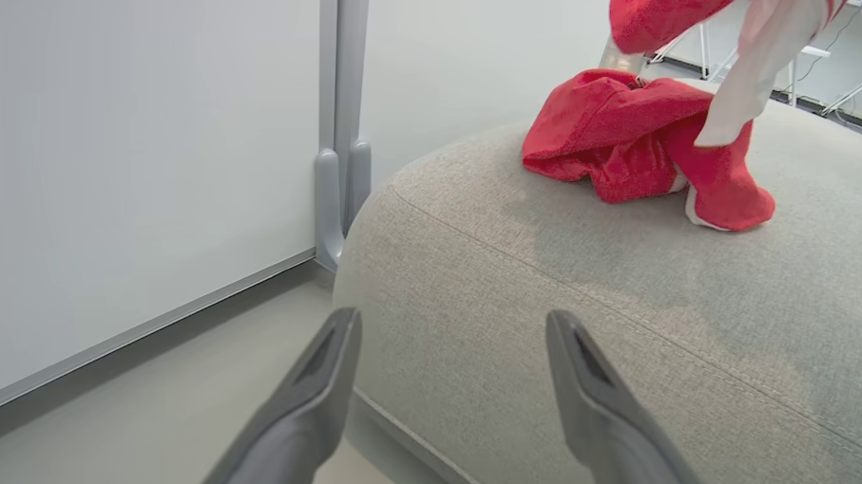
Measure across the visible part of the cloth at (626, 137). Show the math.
Physical size ≈ 16.9 cm
Opposite edges: (538, 116), (745, 166)
Size in the image = √((745 − 538)² + (166 − 116)²) = 213 px
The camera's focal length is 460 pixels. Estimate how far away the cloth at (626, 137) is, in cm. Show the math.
Depth = focal length × physical size / size in the image = 460 × 16.9 / 213 = 36.5 cm
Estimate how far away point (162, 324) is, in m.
0.59
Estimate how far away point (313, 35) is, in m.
0.57
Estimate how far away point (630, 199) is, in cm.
38.1
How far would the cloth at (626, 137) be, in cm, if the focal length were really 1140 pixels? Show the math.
Depth = focal length × physical size / size in the image = 1140 × 16.9 / 213 = 90.5 cm
